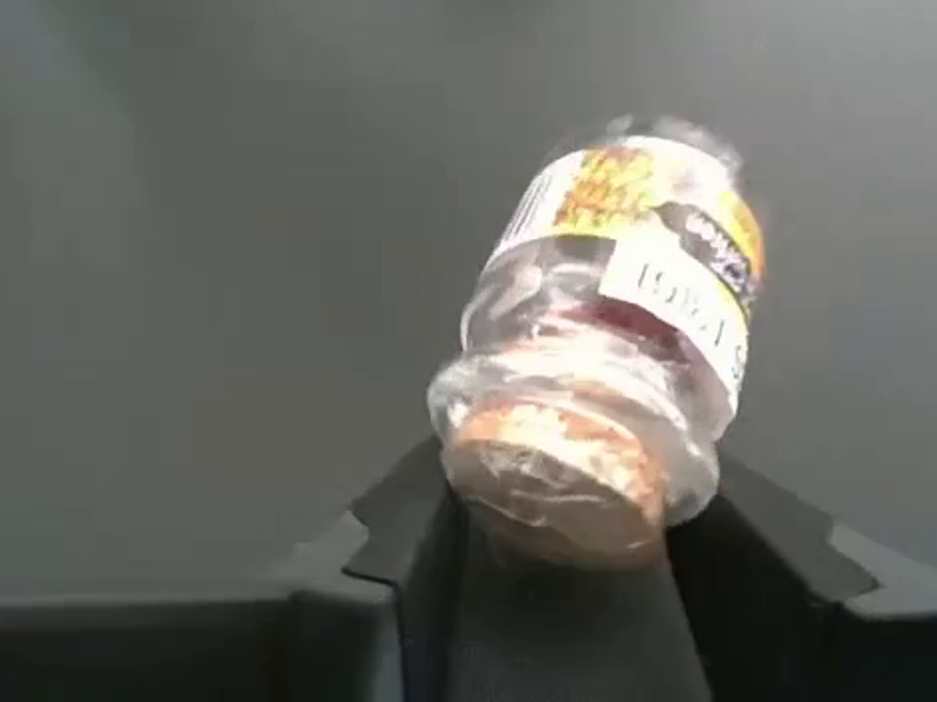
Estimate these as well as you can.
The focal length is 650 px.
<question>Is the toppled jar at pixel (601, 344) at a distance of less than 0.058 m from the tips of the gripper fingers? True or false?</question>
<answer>True</answer>
